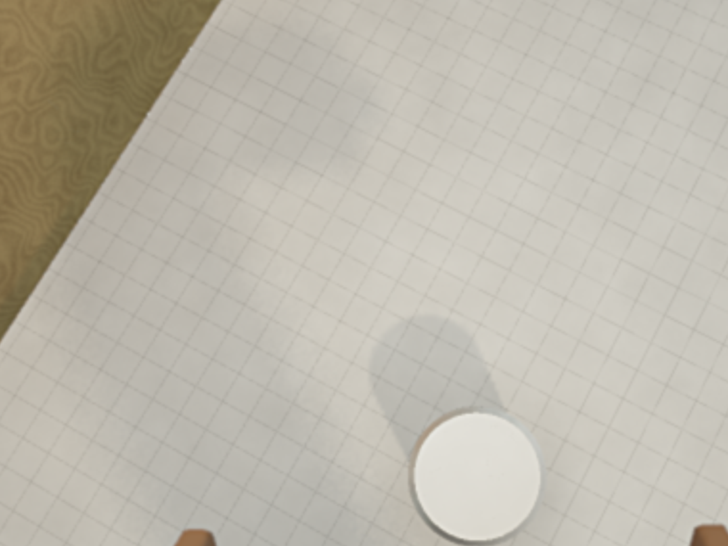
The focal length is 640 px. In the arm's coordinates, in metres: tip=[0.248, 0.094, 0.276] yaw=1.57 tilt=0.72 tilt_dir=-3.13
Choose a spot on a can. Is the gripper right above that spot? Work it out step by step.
Can: at (477, 476)
Going straight down, the gripper lands at: (459, 489)
Error right in the image ~ 0.009 m
Error up in the image ~ 0.006 m
Image right, in the arm's axes = (cos(yaw), sin(yaw)) = (cos(1.57), sin(1.57)) = (0.001, 1.000)
Image up, in the arm's axes = (-sin(yaw), cos(yaw)) = (-1.000, 0.001)
Move = error right * image right + error up * image up = 0.009 * (0.001, 1.000) + 0.006 * (-1.000, 0.001) = (-0.006, 0.009) m
Goal = tip + move = (0.248, 0.094) + (-0.006, 0.009) = (0.242, 0.103) m
Distance to move = sqrt((-0.006)**2 + 0.009**2) = 0.011 m
Lined up (within 0.02 m)? 0.011 < 0.02, so yes
